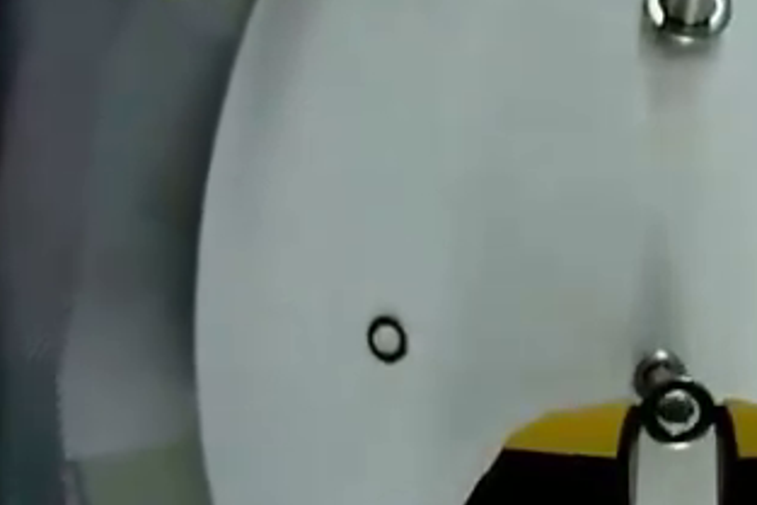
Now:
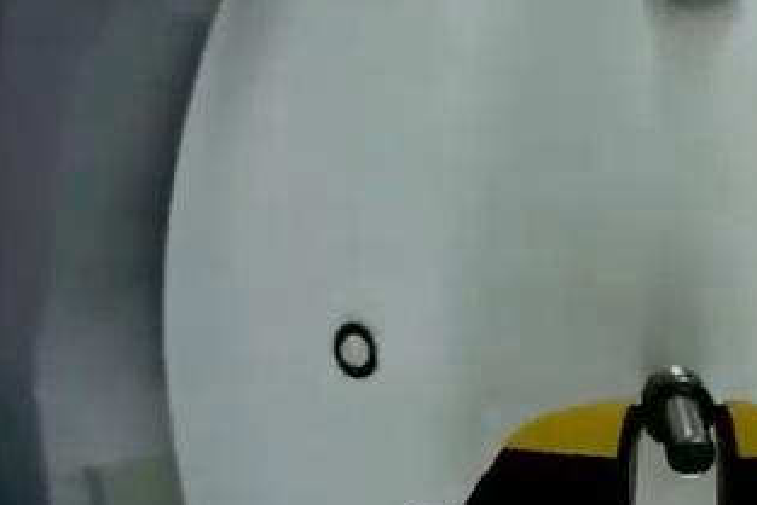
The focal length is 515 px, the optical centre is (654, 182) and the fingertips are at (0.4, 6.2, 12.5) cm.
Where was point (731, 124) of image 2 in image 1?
[710, 155]
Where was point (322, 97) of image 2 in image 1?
[352, 118]
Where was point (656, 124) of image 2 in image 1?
[648, 155]
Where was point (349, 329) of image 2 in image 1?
[381, 321]
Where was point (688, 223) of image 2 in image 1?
[676, 241]
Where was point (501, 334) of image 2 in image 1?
[513, 328]
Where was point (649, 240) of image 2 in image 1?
[643, 254]
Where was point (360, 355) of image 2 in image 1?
[391, 343]
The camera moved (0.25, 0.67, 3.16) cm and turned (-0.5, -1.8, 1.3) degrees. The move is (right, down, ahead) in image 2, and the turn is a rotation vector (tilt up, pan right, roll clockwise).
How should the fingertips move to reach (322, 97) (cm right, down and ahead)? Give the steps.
Same point in image 1: (352, 118)
Lens distortion: too large to triangulate
Depth by eye: about 16.5 cm
Right of the camera: about -12.6 cm
Down from the camera: about -3.2 cm
Offset = (right, down, depth) - fingertips = (-12.6, -3.2, 16.5) - (0.4, 6.2, 12.5) = (-13.0, -9.4, 4.0) cm
Between the fingers? no
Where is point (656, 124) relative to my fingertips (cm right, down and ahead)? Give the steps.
Same point in image 1: (648, 155)
Lens distortion: small
With the camera's turn undone = (648, 155) rotated by (0.5, 1.8, -1.3) degrees = (664, 150)
Parallax in y = 150 - 124 = 26 px
Pixels from centre = 150 - 182 = -32 px
Depth = (focal length * move down - pixels from centre * move ahead) / parallax = (515 * 0.67 - (-32) * 3.16) / 26 = (345.05 - (-101.12)) / 26 = 446.17 / 26 = 17.2 cm
Right of the camera = (x - centre x) * depth / focal length = (656 - 654) * 17.2 / 515 = 0.1 cm
Down from the camera = (y - centre y) * depth / focal length = (124 - 182) * 17.2 / 515 = -1.9 cm
Offset = (right, down, depth) - fingertips = (0.1, -1.9, 17.2) - (0.4, 6.2, 12.5) = (-0.3, -8.1, 4.7) cm
Between the fingers? no
